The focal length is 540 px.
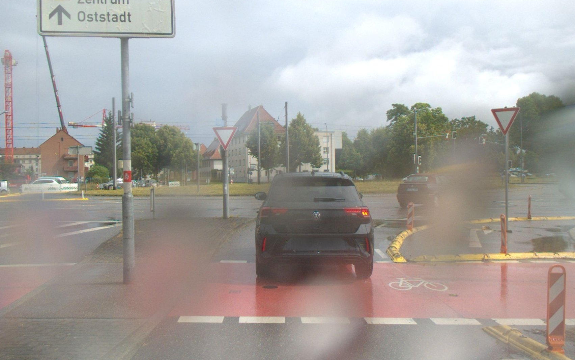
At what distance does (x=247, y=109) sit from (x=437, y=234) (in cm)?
744

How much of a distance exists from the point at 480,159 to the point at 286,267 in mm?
9353

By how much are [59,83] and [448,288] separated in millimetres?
5653

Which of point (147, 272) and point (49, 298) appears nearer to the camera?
point (49, 298)

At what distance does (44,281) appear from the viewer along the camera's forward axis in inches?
138

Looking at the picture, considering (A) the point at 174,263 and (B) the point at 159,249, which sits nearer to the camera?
(A) the point at 174,263

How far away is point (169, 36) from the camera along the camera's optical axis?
7.76 metres

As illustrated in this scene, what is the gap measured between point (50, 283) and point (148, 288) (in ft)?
12.9

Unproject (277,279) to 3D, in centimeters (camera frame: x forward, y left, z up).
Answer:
(769, 14, -134)

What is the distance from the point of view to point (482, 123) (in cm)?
1506

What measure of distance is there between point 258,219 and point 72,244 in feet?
13.3

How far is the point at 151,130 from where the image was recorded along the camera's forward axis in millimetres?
7868

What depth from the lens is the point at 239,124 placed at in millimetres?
17987

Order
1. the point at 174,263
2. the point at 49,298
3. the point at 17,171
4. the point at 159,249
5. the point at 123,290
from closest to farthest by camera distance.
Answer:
the point at 49,298
the point at 17,171
the point at 123,290
the point at 174,263
the point at 159,249

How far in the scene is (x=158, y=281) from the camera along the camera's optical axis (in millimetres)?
7909

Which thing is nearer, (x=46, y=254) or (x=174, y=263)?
(x=46, y=254)

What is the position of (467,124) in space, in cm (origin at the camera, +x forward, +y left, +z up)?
(1525, -503, 148)

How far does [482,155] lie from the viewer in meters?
15.1

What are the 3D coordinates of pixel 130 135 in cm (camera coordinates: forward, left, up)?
(768, 222, 60)

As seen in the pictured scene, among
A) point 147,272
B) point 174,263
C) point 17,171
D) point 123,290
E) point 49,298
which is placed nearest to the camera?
point 49,298

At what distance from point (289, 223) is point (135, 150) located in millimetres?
2434

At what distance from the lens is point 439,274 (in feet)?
27.8

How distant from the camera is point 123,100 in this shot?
7.74m
